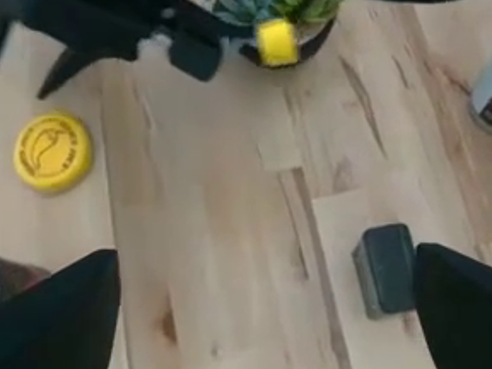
To spot the yellow lid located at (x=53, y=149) near the beginning of an edge-to-edge sweep of the photo, should the sweep begin at the left or right edge?
=> left
Dragging the yellow lid to the left in the image: toward the centre or away from the centre?
=> away from the centre
